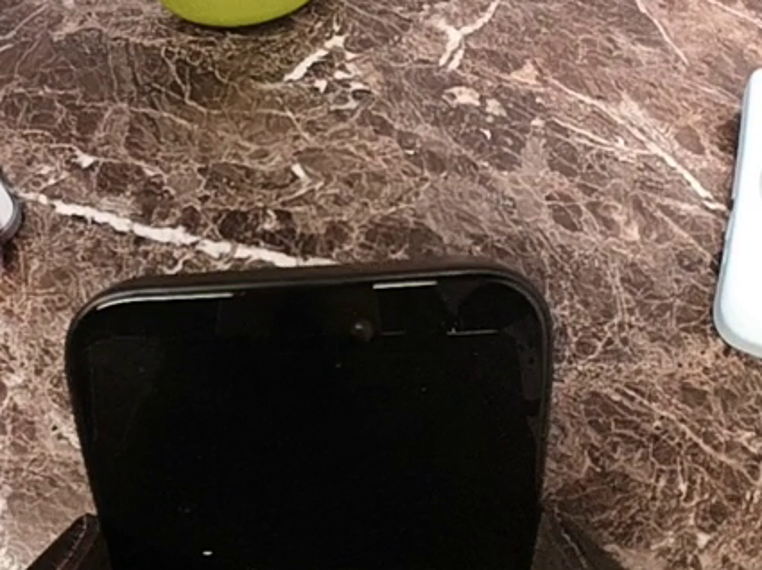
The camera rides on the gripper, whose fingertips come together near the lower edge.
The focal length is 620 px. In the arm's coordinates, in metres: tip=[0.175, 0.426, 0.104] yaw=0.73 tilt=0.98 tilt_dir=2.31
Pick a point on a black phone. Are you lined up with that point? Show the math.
Black phone: pixel (311, 438)
Where the gripper would land if lowered straight down: (322, 554)
Offset right in the picture ~ -0.001 m
Offset up in the picture ~ 0.017 m
Picture right, in the arm's axes = (cos(yaw), sin(yaw)) = (cos(0.73), sin(0.73)) = (0.745, 0.667)
Picture up, in the arm's axes = (-sin(yaw), cos(yaw)) = (-0.667, 0.745)
Move = offset right * picture right + offset up * picture up = -0.001 * (0.745, 0.667) + 0.017 * (-0.667, 0.745) = (-0.012, 0.012) m
Target = tip + move = (0.175, 0.426) + (-0.012, 0.012) = (0.163, 0.438) m
Length of the move = sqrt((-0.012)**2 + 0.012**2) = 0.017 m
Lined up (within 0.02 m)? 0.017 < 0.02, so yes
